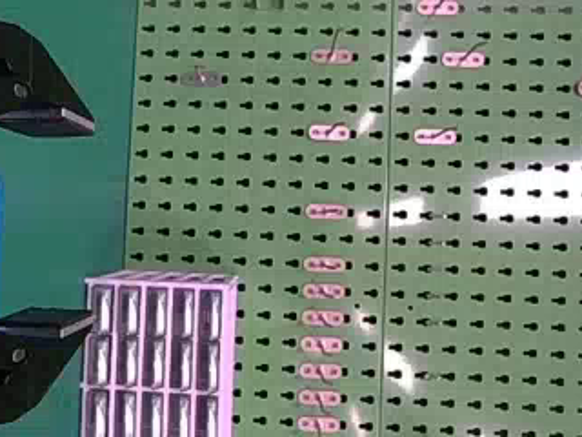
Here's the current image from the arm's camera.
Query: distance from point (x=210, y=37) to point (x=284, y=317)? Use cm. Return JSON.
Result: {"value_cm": 56.2}
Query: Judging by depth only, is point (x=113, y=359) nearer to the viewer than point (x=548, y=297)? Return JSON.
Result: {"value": true}
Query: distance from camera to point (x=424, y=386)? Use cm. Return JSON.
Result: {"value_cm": 75.0}
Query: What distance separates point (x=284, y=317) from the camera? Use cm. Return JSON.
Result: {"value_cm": 74.9}
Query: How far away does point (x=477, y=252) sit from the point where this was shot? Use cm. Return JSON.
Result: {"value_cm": 76.3}
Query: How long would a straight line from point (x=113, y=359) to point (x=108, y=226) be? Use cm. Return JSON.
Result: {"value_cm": 22.4}
